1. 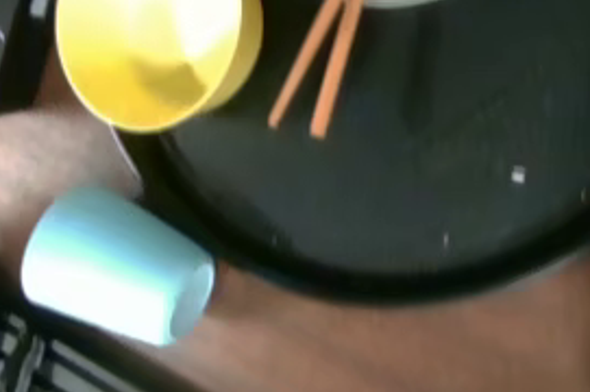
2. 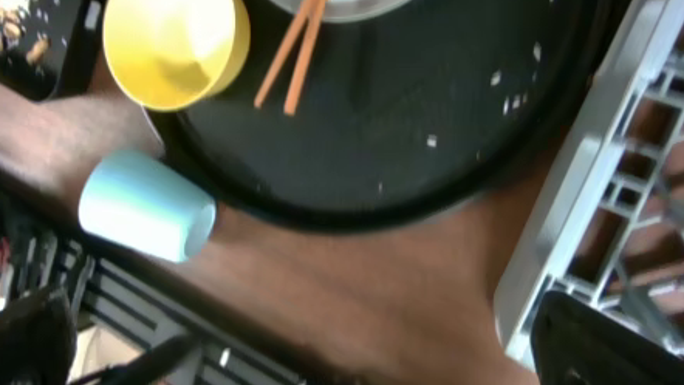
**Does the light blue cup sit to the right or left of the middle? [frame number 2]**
left

